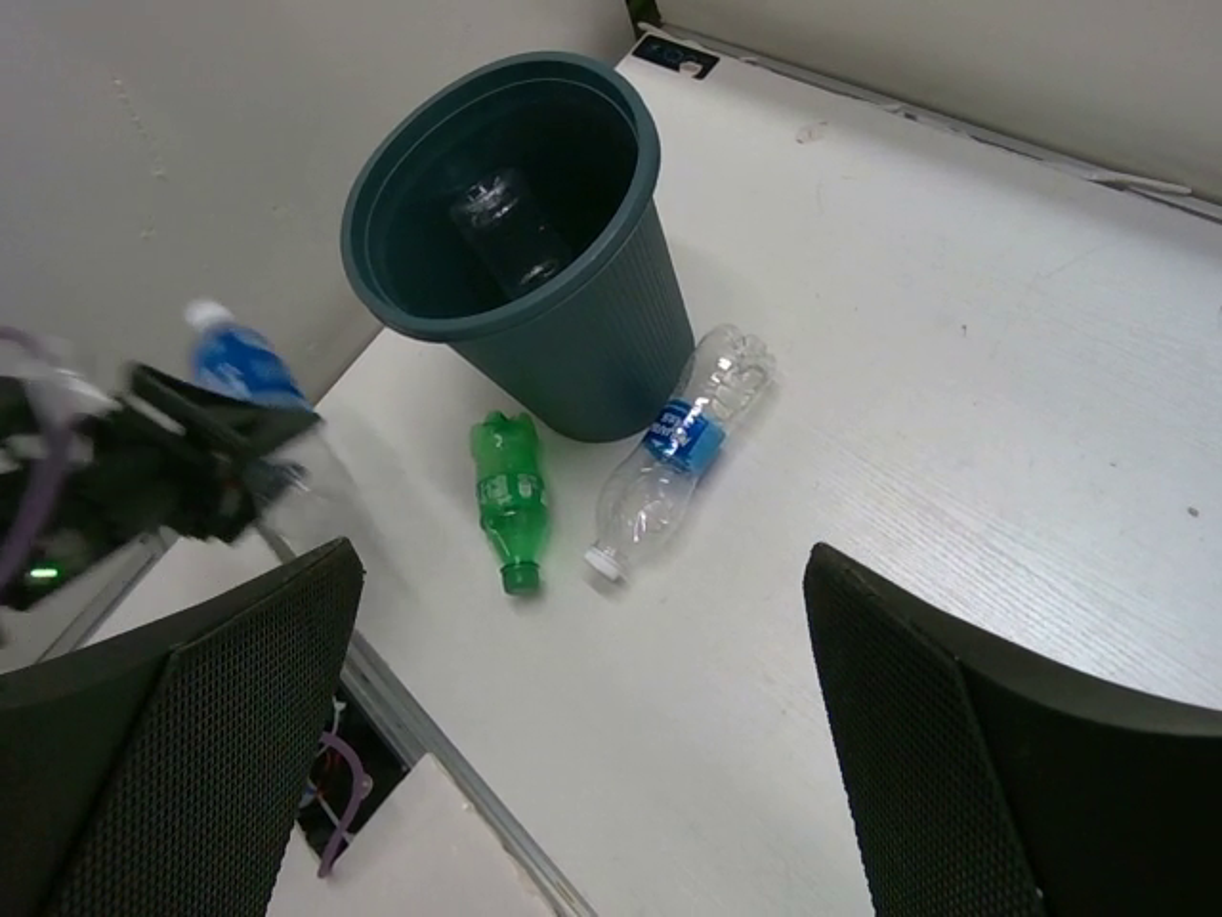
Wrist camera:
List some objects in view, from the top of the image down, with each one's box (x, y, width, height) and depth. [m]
1. dark green trash bin: [342, 52, 351, 389]; 0.536 m
2. green plastic bottle: [472, 413, 76, 181]; 0.649 m

